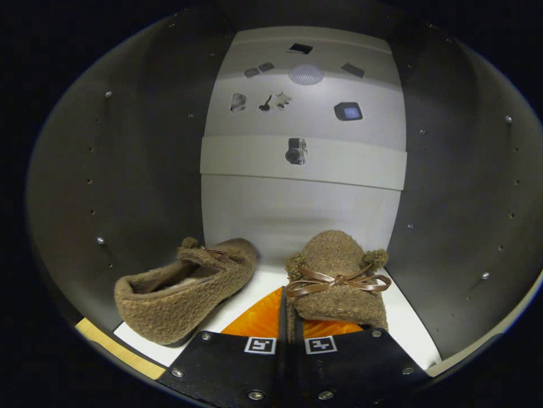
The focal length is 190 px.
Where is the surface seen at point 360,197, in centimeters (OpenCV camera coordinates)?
(13.4, -1.2, 25.7)

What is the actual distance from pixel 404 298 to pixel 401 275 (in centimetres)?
4.1

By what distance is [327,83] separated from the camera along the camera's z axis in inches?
9.31

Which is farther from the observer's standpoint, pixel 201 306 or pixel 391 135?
pixel 391 135

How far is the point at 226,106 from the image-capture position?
0.882ft

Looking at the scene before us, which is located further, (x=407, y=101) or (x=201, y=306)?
(x=407, y=101)

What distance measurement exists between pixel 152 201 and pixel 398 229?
1.141ft

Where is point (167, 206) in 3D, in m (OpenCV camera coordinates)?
(-0.141, 0.002, 0.222)

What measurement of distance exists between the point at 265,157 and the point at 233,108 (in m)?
0.117

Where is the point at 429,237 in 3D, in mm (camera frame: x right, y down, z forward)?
(183, 43, 154)

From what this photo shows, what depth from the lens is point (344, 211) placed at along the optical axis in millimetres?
266

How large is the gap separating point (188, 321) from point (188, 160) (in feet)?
0.797

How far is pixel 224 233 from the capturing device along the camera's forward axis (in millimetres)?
311

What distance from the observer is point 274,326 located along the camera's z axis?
0.269 ft

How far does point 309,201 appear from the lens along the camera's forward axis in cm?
27.3

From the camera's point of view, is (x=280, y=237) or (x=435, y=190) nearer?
(x=435, y=190)

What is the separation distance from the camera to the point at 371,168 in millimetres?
246

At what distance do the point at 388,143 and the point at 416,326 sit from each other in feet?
0.985

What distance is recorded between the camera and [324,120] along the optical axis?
0.249m

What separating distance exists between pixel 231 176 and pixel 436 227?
0.966 ft

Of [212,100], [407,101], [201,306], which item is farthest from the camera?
[212,100]

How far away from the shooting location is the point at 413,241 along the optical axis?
18.9 cm

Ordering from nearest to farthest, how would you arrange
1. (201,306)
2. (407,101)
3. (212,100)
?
(201,306) → (407,101) → (212,100)
